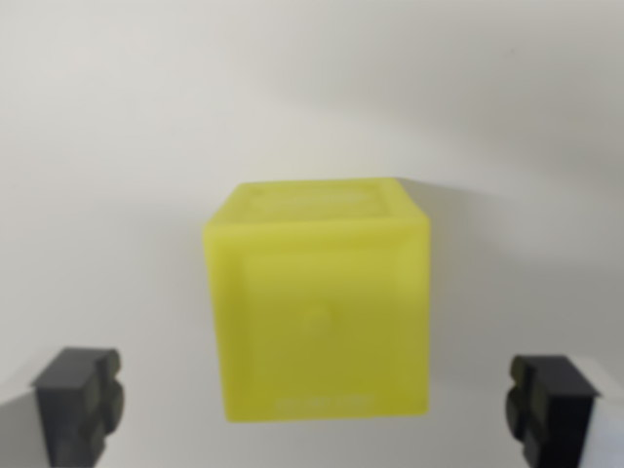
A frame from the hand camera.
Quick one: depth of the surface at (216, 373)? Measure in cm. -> 18.7
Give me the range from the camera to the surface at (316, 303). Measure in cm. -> 12.6
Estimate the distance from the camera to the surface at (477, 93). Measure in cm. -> 15.7
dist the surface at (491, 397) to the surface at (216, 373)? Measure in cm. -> 10.4
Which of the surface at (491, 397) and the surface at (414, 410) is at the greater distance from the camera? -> surface at (491, 397)
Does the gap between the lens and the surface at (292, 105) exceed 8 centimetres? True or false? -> true
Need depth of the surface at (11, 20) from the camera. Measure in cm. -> 15.5
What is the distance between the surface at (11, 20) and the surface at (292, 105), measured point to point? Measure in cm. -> 9.1
